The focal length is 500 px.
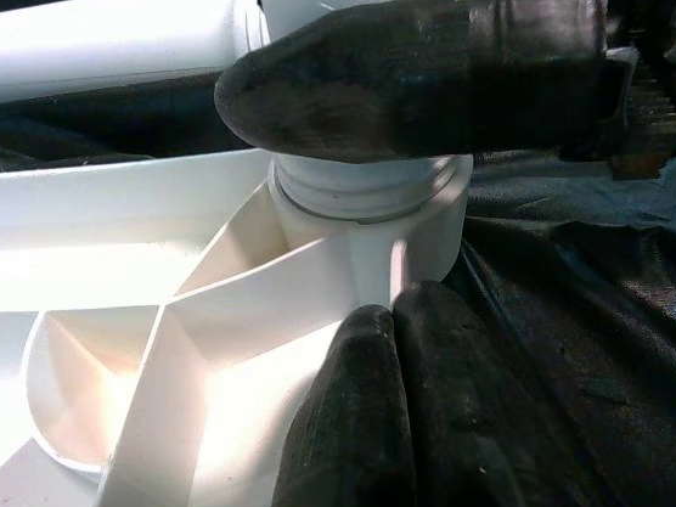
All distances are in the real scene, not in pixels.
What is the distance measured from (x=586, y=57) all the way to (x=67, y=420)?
4.96 inches

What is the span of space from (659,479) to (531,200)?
0.262ft

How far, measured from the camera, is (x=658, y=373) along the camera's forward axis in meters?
0.112

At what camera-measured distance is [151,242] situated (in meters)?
0.185

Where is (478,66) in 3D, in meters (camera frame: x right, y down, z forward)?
(0.022, -0.029, 0.077)

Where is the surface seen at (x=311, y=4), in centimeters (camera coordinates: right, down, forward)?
(-0.5, -4.5, 9.0)

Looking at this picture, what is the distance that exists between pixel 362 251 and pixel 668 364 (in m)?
0.076

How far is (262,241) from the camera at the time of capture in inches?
5.53

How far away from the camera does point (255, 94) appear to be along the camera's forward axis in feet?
0.296

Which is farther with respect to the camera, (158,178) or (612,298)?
(158,178)

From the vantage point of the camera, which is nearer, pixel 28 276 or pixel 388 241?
pixel 388 241

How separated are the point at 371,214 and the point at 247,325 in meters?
0.042

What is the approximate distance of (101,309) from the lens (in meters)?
0.117

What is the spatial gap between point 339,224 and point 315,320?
1.10 inches

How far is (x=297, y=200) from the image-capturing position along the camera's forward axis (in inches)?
4.88

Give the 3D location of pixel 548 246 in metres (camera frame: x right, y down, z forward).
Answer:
(0.058, -0.002, 0.134)

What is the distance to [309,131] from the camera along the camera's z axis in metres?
0.089

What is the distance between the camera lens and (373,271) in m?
0.127

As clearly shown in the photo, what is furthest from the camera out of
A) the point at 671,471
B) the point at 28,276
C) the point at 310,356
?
the point at 28,276

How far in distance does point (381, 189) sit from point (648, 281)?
7.5 cm

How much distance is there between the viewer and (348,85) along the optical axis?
8.3 cm

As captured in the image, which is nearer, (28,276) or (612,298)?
(612,298)

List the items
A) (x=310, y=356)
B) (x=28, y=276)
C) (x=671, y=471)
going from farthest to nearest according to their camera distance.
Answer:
(x=28, y=276), (x=310, y=356), (x=671, y=471)
